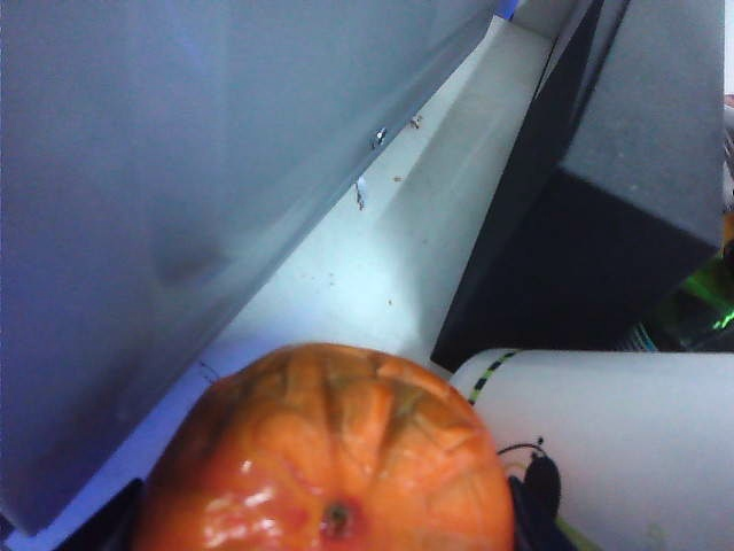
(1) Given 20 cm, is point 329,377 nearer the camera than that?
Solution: yes
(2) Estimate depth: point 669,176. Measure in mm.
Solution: 110 mm from the camera.
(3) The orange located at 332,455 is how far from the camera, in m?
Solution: The depth is 0.083 m.
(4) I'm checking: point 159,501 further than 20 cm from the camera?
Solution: no
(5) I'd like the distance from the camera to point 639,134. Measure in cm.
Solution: About 11.7 cm.
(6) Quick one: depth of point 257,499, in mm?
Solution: Maybe 77 mm.
